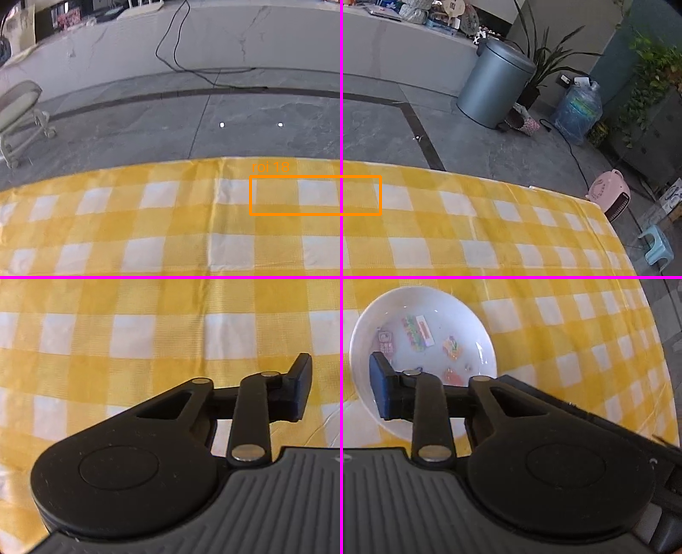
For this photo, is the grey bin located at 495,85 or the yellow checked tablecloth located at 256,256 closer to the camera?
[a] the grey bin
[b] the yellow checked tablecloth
b
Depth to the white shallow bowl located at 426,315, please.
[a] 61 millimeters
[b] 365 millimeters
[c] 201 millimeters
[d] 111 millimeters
c
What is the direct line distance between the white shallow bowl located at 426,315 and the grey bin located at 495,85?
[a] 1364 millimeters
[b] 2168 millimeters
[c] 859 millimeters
a
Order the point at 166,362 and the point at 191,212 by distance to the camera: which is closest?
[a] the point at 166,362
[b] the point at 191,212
a
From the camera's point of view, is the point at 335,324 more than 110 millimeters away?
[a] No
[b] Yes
b
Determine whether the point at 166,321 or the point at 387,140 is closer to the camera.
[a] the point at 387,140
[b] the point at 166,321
b
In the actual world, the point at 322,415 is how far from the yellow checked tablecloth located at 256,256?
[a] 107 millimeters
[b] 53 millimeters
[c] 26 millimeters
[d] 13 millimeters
a
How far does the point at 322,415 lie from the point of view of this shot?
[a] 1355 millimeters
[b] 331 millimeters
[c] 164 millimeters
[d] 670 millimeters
c
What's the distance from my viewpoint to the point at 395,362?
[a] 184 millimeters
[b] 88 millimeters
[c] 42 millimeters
a
